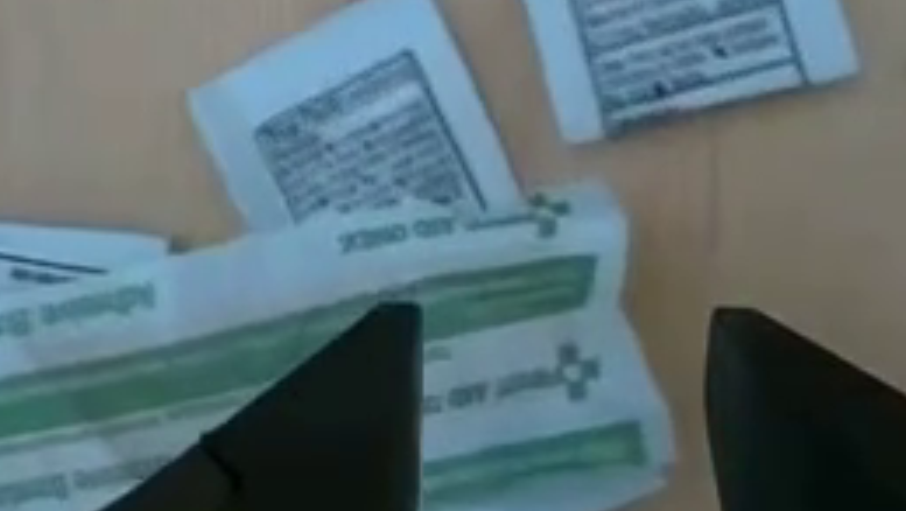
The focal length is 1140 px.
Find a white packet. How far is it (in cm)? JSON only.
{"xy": [341, 124], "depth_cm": 13.2}
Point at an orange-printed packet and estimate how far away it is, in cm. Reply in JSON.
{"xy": [683, 5], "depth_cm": 12.5}
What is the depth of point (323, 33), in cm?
13.3
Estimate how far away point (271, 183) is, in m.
0.134
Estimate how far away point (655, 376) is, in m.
0.125
